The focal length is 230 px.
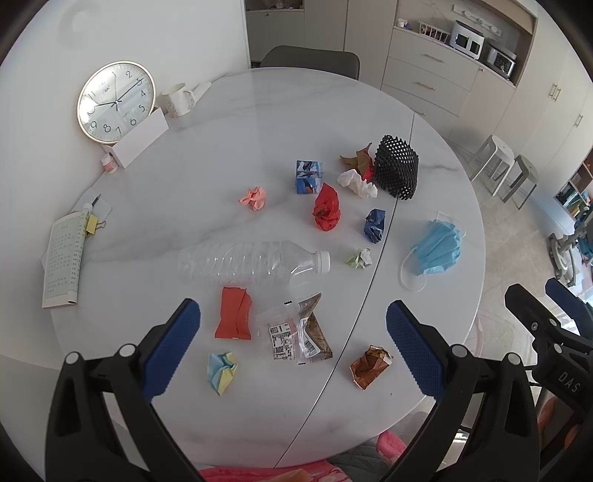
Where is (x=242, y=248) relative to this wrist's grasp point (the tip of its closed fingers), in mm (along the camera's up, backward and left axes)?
(25, -183, 69)

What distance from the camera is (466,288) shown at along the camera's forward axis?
332 mm

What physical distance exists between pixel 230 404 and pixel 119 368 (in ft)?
0.94

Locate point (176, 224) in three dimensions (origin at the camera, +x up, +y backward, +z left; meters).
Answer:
(0.035, -0.405, 0.227)

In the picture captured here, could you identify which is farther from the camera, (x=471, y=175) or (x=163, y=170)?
(x=471, y=175)

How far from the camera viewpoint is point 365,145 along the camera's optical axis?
50.9 centimetres

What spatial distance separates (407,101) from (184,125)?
78.61 inches

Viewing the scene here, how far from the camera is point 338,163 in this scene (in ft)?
1.56

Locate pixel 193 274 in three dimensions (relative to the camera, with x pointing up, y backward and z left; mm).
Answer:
(-49, -313, 147)

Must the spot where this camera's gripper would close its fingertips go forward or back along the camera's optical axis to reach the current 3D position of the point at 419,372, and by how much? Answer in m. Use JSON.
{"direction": "back", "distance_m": 0.059}

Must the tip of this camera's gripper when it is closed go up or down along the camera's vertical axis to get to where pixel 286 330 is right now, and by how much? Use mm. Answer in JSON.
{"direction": "down", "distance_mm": 73}

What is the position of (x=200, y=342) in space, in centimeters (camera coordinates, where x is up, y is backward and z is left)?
(-15.4, -30.4, 14.0)

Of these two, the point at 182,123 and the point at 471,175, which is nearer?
the point at 182,123

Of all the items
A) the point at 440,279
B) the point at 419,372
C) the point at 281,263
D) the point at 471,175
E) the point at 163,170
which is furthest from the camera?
the point at 471,175

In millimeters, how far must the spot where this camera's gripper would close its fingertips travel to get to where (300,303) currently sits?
175

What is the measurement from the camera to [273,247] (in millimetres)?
316

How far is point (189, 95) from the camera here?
0.57 meters

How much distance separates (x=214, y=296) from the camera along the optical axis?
339 mm

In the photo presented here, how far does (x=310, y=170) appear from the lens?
396 millimetres

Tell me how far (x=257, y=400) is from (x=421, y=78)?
7.533ft

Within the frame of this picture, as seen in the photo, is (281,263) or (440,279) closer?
(281,263)

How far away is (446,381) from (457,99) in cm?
228.8

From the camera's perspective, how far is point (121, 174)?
489 mm

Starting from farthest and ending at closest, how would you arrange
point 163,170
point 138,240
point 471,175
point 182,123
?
point 471,175 → point 182,123 → point 163,170 → point 138,240

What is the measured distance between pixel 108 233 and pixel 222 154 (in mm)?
332

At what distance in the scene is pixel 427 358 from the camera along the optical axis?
0.07 metres

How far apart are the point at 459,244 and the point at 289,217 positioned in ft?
1.02
